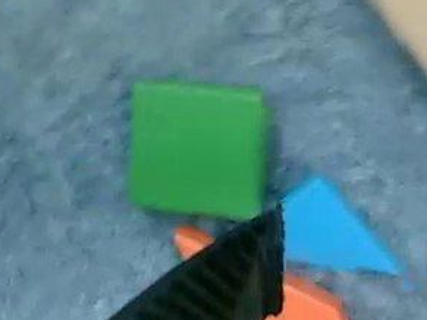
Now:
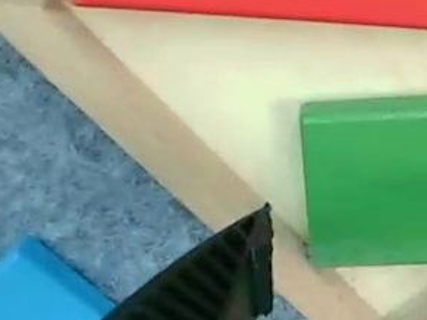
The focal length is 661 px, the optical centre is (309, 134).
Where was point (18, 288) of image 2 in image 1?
[320, 220]
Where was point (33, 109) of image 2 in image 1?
[366, 68]
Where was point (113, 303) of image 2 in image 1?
[387, 250]
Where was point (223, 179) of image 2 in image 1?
out of view
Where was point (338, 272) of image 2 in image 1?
out of view
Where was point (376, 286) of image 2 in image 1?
out of view
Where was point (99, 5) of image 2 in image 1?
out of view
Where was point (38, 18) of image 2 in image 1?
out of view
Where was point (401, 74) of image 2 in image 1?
out of view
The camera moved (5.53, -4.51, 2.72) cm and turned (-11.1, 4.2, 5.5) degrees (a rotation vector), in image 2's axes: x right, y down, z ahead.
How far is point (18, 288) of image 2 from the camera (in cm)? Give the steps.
Match in image 1: (320, 220)
Lens distortion: small
Without the rotation = (320, 220) rotated by (11.1, -4.2, -5.5) degrees = (274, 92)
Shift in x = 274 - 18 = 256 px
Pixels from centre = 274 - 309 = -35 px
Depth = (focal length * move right - pixels from centre * move ahead) / shift = (661 * 5.53 - (-35) * 2.72) / 256 = (3655.33 - (-95.2)) / 256 = 3750.53 / 256 = 14.7 cm
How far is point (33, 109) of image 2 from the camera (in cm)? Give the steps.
Match in image 1: (366, 68)
Lens distortion: small
Without the rotation = (366, 68) rotated by (11.1, -4.2, -5.5) degrees = (305, -68)
Shift in x = 305 - 33 = 272 px
Pixels from centre = 305 - 309 = -4 px
Depth = (focal length * move right - pixels from centre * move ahead) / shift = (661 * 5.53 - (-4) * 2.72) / 272 = (3655.33 - (-10.88)) / 272 = 3666.21 / 272 = 13.5 cm
